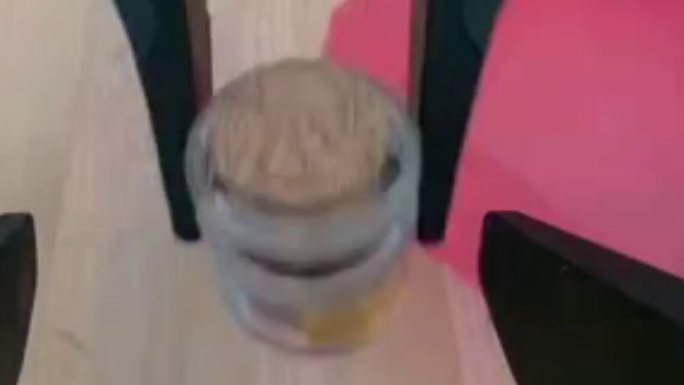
Camera-to-surface at (94, 137) range? 292 mm
How far away does the surface at (424, 13) sit from the point where this was shot? 147 mm
Could you estimate how far the surface at (324, 161) is from the camera? 124 mm
What's the camera's distance to the surface at (556, 137)? 349 mm
Which one is less deep in the scene, the surface at (651, 235) or the surface at (130, 1)? the surface at (130, 1)
Quick one: depth of the surface at (235, 257)? 132 mm
